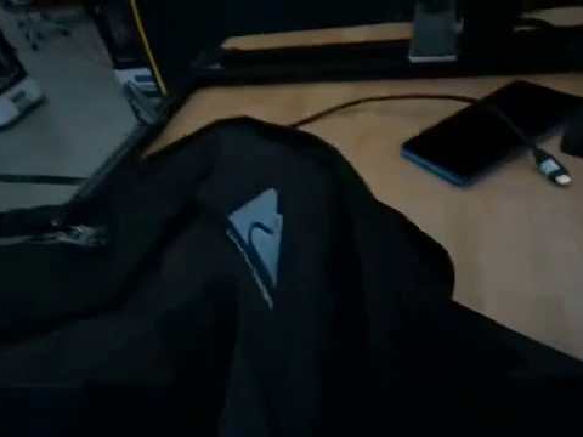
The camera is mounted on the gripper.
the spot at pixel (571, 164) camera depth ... 33.2 cm
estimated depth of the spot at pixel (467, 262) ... 27.8 cm
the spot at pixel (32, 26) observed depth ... 373.0 cm
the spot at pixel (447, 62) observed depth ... 45.1 cm
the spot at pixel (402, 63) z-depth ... 47.2 cm
